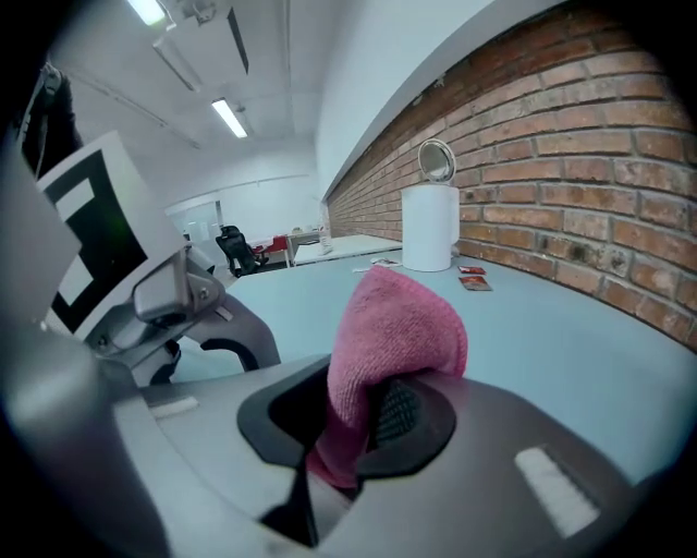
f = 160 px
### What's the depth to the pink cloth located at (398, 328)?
3.1 inches

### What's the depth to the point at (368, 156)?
42.7 inches

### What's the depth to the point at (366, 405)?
3.0 inches

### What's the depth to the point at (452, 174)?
14.0 inches

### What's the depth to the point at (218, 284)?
3.3 inches

